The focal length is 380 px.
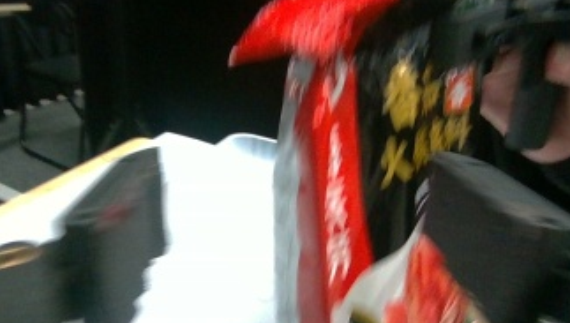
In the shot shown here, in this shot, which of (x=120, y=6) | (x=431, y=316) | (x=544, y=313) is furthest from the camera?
(x=120, y=6)

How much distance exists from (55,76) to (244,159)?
1.47 metres

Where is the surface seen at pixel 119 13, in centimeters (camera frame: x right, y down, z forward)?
(-58.1, -51.9, 129.9)

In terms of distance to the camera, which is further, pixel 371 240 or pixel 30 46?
pixel 30 46

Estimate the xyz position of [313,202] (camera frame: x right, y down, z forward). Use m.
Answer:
(0.010, 0.014, 0.135)

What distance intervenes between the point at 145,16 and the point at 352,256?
139.9 centimetres

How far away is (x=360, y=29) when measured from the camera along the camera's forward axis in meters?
0.13

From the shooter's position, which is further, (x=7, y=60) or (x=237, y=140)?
(x=7, y=60)

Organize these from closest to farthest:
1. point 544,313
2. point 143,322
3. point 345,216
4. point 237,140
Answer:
point 544,313 → point 345,216 → point 143,322 → point 237,140

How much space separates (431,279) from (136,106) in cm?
150.4

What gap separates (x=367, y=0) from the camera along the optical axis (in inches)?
4.99

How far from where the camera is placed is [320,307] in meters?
0.14

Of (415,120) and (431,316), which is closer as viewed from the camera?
(415,120)

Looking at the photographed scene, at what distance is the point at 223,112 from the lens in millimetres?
1346

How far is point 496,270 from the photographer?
0.07 m

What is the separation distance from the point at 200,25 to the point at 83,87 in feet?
1.99

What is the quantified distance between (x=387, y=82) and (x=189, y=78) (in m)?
1.29

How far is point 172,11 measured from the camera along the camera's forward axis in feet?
4.18

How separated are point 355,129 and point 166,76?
1.36 m

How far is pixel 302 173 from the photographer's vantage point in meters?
0.14

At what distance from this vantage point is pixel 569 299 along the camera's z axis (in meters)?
0.07

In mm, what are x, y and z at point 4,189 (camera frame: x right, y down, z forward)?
(-1164, 117, 1502)

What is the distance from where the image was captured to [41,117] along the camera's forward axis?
2.28 meters
